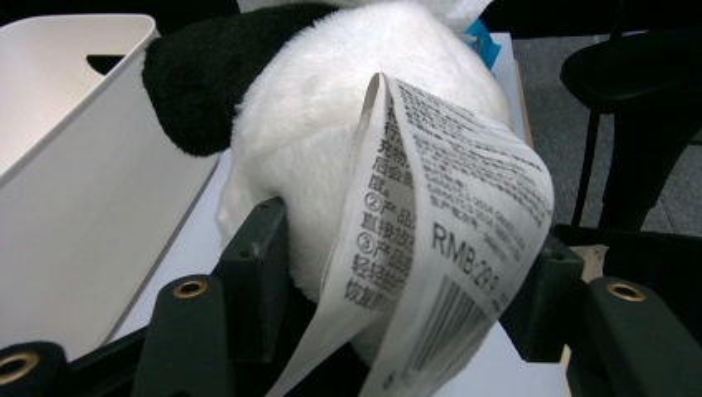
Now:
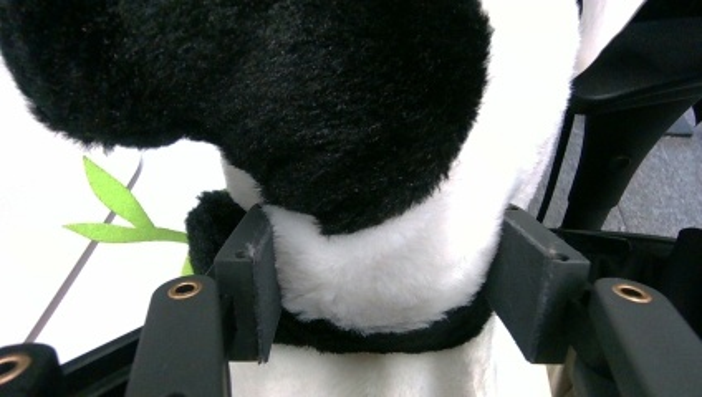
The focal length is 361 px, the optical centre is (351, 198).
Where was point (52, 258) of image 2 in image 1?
[156, 229]
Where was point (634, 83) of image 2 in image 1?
[656, 83]
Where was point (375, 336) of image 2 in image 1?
hidden
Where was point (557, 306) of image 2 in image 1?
on the gripper
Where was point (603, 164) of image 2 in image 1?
[636, 164]
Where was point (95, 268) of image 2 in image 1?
[184, 241]
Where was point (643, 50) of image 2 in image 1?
[666, 53]
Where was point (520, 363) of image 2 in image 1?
hidden
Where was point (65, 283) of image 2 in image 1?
[162, 251]
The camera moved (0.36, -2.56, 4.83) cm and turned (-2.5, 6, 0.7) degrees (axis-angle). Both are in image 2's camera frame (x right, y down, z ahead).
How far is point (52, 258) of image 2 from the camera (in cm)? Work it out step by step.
Match in image 1: (156, 229)
Lens distortion: small
Corrected for the turn = (156, 229) rotated by (2.5, -6, -0.7) degrees = (105, 217)
Shift in x = 105 - 52 = 53 px
Pixels from centre = 105 - 351 = -246 px
Depth = (focal length * move right - pixels from centre * move ahead) / shift = (361 * 0.36 - (-246) * 4.83) / 53 = (129.96 - (-1188.18)) / 53 = 1318.14 / 53 = 24.9 cm
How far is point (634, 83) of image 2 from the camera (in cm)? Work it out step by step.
Match in image 1: (656, 83)
Lens distortion: small
Corrected for the turn = (656, 83) rotated by (2.5, -6, -0.7) degrees = (599, 72)
Shift in x = 599 - 634 = -35 px
Pixels from centre = 599 - 351 = 248 px
Depth = (focal length * move right - pixels from centre * move ahead) / shift = (361 * 0.36 - 248 * 4.83) / (-35) = (129.96 - 1197.84) / (-35) = -1067.88 / (-35) = 30.5 cm
